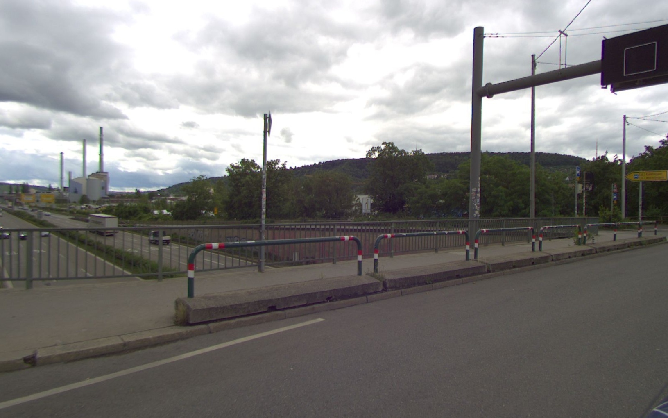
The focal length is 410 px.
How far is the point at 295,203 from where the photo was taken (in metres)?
70.0

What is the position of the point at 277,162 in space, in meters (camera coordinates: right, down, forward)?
(-10.43, -8.27, 76.05)

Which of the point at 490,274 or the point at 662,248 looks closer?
the point at 490,274

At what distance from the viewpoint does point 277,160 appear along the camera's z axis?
75889 millimetres

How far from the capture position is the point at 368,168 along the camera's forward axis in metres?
58.4

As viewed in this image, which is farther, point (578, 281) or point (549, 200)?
point (549, 200)

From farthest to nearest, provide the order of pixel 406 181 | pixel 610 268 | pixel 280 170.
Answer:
pixel 280 170, pixel 406 181, pixel 610 268

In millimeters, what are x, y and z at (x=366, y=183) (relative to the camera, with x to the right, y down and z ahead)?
(4652, -3519, 58209)

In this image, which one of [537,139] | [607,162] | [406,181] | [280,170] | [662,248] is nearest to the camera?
[662,248]

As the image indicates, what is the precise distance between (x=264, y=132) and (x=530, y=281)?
635 cm

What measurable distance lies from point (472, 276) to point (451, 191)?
3974cm

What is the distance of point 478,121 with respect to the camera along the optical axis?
14758 millimetres

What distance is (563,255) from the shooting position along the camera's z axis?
11667 mm

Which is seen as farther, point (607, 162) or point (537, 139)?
point (607, 162)

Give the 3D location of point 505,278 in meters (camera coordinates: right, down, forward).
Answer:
(3.71, 1.45, 8.77)

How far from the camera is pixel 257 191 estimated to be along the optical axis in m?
74.3

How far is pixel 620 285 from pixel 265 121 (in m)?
7.82

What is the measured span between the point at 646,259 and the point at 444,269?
792 cm

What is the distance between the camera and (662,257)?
12.5 metres

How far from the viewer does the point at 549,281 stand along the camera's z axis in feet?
27.4

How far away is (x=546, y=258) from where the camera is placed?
11.2m

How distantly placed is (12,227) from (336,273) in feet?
19.4

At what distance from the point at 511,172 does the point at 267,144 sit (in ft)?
144
